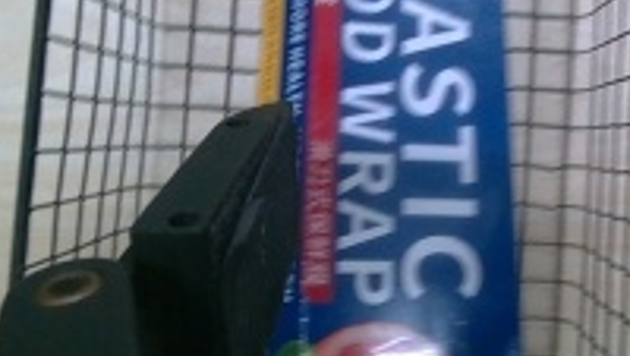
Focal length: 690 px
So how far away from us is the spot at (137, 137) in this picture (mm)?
235mm.

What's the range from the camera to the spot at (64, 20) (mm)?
233mm.

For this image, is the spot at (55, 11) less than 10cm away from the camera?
Nope.

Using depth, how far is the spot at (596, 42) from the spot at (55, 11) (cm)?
18.2cm.

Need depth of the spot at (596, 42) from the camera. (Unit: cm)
22.3cm.

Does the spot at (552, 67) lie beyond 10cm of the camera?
Yep.

